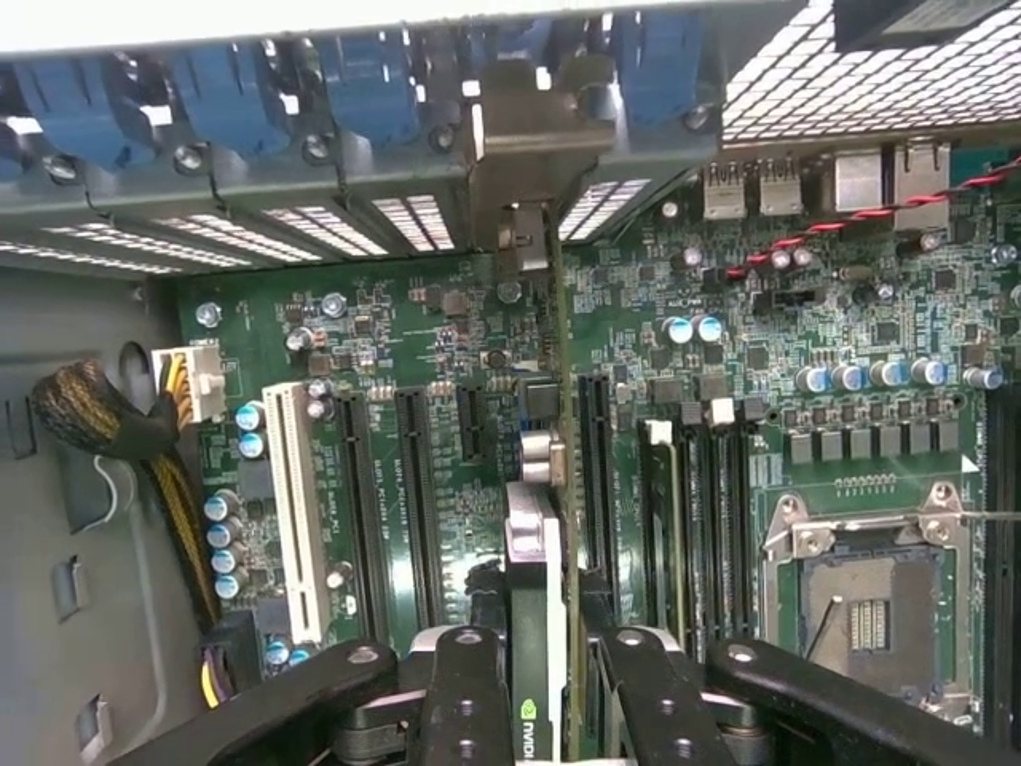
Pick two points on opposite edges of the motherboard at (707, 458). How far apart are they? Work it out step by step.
Physical size ≈ 27.7 cm
Edge pixels: (201, 458), (988, 458)
Apparent size = 988 - 201 = 787 px
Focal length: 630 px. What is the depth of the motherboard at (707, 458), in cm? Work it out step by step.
Distance = focal length * physical size / apparent size = 630 * 27.7 / 787 = 22.2 cm
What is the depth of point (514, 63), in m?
0.096
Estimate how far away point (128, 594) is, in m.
0.181
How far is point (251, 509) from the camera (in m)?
0.215
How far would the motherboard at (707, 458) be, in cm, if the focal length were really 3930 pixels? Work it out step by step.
Distance = focal length * physical size / apparent size = 3930 * 27.7 / 787 = 138.3 cm
